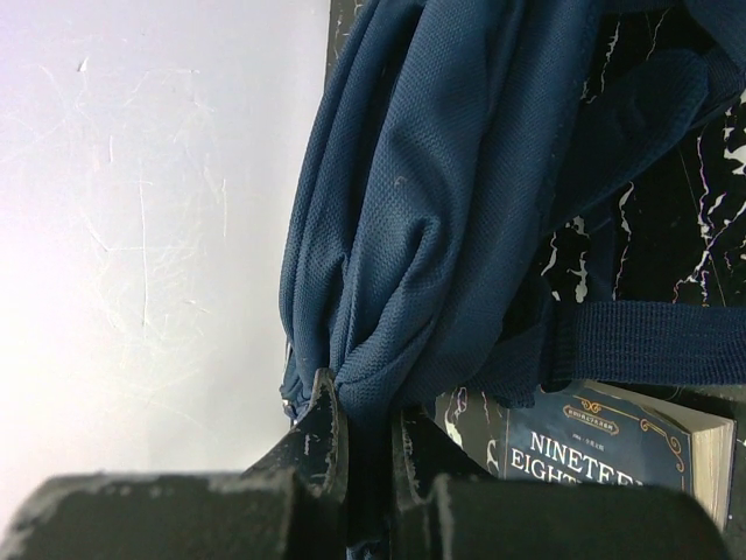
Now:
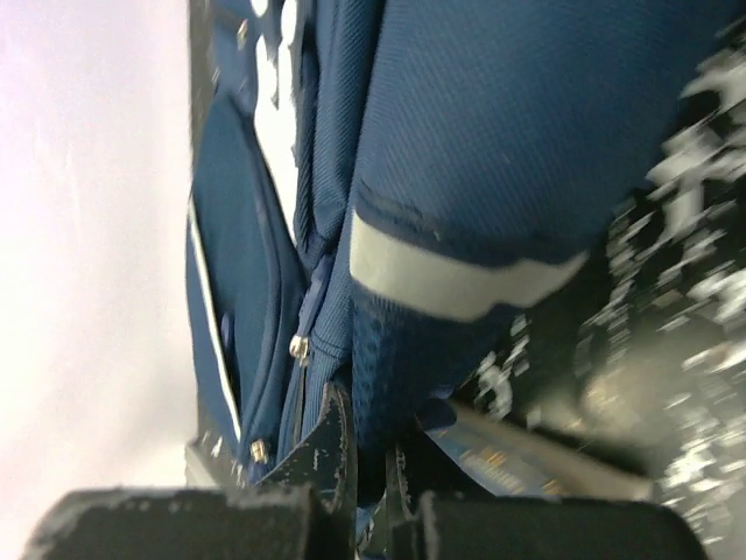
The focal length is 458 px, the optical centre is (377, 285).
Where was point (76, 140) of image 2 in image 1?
[232, 178]
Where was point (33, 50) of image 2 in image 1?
[214, 110]
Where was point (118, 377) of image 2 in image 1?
[234, 382]
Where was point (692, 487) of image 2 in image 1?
out of view
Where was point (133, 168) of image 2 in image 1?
[269, 202]
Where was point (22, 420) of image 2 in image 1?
[158, 408]
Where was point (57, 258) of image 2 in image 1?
[204, 271]
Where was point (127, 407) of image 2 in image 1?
[237, 411]
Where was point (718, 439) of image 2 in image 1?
out of view
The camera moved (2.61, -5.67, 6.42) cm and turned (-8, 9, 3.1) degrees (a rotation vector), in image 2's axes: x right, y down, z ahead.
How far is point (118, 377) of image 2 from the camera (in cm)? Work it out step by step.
Same point in image 1: (234, 382)
Lens distortion: small
Without the rotation = (234, 382) rotated by (8, -9, -3.1) degrees = (158, 330)
Parallax in y = 330 - 377 = -47 px
Pixels from centre = 330 - 285 = 45 px
Depth = (focal length * move down - pixels from centre * move ahead) / parallax = (458 * (-5.67) - 45 * 6.42) / (-47) = (-2596.86 - 288.9) / (-47) = -2885.76 / (-47) = 61.4 cm
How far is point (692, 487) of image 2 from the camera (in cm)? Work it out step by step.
Same point in image 1: out of view, so can't triangulate
Depth ~ 19.7 cm
